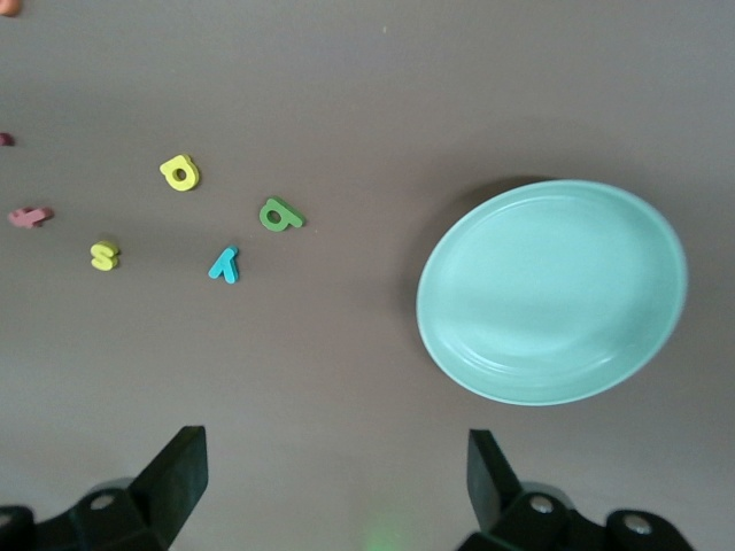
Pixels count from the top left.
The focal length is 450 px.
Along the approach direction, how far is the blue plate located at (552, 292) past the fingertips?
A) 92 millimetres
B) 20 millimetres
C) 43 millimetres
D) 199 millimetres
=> D) 199 millimetres
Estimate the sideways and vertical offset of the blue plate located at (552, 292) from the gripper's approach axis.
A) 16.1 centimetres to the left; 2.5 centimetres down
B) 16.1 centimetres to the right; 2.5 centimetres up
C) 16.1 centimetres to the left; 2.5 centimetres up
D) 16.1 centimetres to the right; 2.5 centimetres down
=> B) 16.1 centimetres to the right; 2.5 centimetres up
